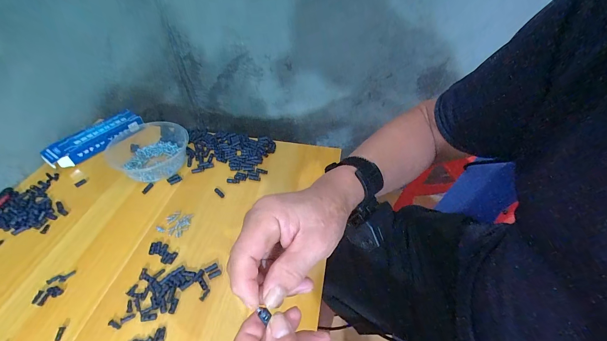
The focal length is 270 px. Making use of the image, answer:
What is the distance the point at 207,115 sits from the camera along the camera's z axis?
957mm

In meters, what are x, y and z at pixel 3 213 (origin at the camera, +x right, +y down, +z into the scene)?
(-0.501, 0.072, 0.454)

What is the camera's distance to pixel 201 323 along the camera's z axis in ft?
1.15

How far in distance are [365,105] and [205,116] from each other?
0.56 m

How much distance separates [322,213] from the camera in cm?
22.6

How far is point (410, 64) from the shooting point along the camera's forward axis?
808 mm

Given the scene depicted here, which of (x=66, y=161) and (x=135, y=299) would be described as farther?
(x=66, y=161)

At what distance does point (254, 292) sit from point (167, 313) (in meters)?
0.24

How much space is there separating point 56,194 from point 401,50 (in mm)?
856

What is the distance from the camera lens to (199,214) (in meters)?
0.46

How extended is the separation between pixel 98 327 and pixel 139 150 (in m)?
0.32

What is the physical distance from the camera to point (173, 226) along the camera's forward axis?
44.5 centimetres

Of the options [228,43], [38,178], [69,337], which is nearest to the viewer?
[69,337]

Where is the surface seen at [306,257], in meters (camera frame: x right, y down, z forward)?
(0.002, 0.067, 0.208)

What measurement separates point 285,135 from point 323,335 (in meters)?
0.89

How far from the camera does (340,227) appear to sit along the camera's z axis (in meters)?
0.23

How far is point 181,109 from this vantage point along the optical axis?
0.90 m

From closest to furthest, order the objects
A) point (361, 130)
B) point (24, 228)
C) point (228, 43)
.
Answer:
1. point (24, 228)
2. point (228, 43)
3. point (361, 130)

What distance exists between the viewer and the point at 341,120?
989 mm

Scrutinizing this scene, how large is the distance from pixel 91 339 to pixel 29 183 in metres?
0.34

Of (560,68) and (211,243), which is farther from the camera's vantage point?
(211,243)

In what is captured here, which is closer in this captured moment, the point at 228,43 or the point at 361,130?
the point at 228,43

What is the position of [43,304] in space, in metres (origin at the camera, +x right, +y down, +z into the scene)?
(-0.348, 0.179, 0.364)
